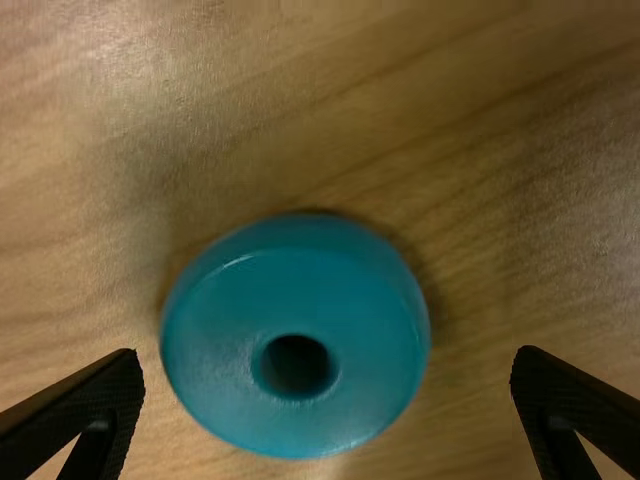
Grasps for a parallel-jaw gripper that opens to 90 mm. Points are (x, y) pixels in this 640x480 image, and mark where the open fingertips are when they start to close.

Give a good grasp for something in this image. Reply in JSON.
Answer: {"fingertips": [[131, 315], [458, 342]]}

